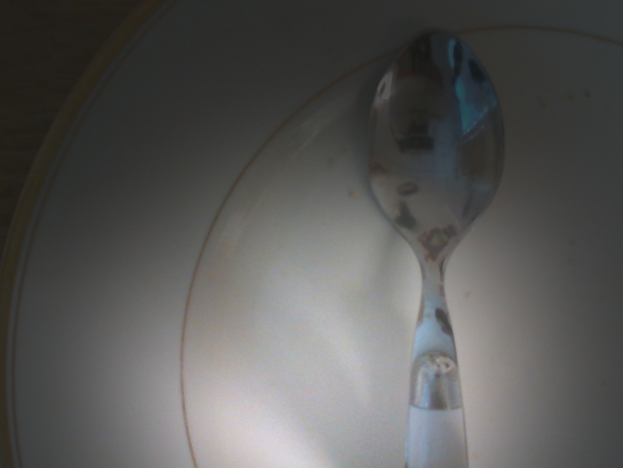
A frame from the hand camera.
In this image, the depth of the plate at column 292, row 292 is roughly 15.2 cm.
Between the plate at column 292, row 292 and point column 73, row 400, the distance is 5.8 cm.
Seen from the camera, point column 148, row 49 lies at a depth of 14.6 cm.
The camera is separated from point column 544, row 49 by 15.2 cm.
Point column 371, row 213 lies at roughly 15.3 cm from the camera.
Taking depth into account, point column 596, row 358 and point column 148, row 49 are 13.6 cm apart.
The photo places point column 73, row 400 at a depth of 14.2 cm.
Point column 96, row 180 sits 14.4 cm from the camera.
